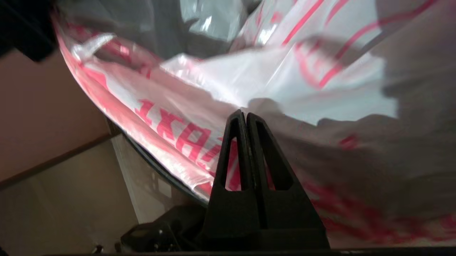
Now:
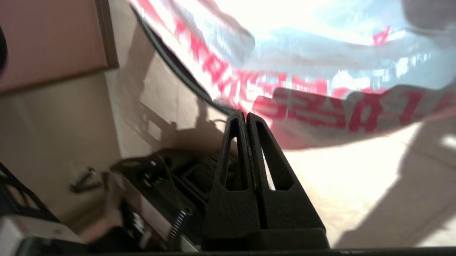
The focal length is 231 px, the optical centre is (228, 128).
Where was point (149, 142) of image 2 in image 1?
[162, 200]
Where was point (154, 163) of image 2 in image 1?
[161, 232]
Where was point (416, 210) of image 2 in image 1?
out of view
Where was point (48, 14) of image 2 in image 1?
[55, 98]
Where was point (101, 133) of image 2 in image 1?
[114, 197]
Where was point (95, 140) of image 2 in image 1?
[109, 206]
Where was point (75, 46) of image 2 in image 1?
[82, 121]
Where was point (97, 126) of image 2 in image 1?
[109, 191]
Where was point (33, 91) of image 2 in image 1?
[46, 169]
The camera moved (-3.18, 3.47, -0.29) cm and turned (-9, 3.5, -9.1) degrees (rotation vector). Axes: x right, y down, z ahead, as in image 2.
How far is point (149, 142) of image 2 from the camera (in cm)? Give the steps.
Same point in image 1: (162, 200)
Lens distortion: small
With the camera's turn undone = (162, 200) rotated by (9, -3.5, 9.1) degrees = (141, 151)
Parallax in y = 151 − 142 = 9 px, too small to triangulate
Estimated depth ≈ 86.2 cm
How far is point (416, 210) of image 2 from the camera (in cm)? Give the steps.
Same point in image 1: out of view, so can't triangulate
Estimated depth ≈ 38.9 cm
